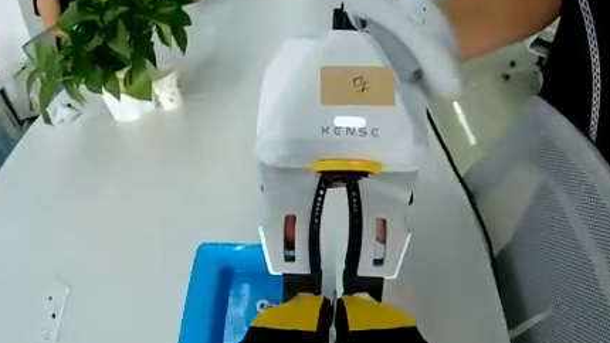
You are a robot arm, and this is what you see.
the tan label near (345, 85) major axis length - 1.0in
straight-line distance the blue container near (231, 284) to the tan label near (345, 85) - 11.3in
